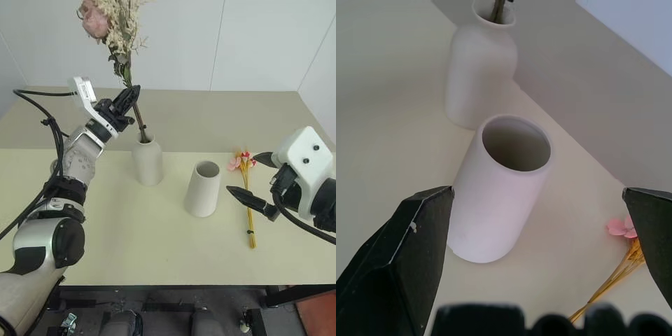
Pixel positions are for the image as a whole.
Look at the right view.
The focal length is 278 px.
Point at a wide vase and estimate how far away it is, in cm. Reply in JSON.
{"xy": [501, 185], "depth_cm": 19.3}
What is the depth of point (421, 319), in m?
0.069
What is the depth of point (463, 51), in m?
0.292
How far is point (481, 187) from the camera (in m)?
0.204
